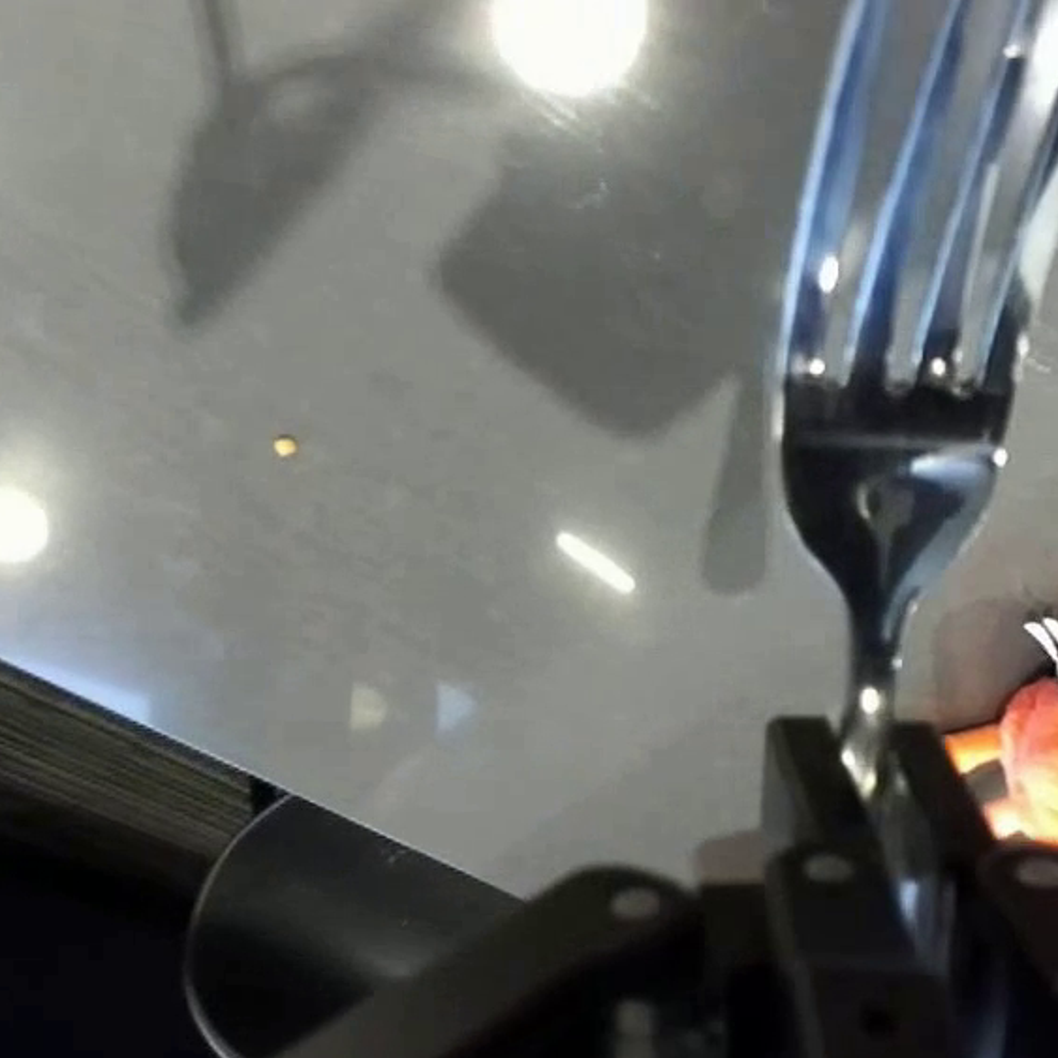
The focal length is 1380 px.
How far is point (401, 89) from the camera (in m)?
0.36
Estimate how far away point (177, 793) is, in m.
1.73
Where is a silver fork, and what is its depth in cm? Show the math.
Location: (893, 380)
Edges: (779, 345), (1009, 401)
Apparent size = √((1009 - 779)² + (401 - 345)²) = 237 px
Real size ≈ 2.6 cm
Depth = focal length · real size / apparent size = 1380 · 2.6 / 237 = 15.1 cm
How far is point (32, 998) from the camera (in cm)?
163.8
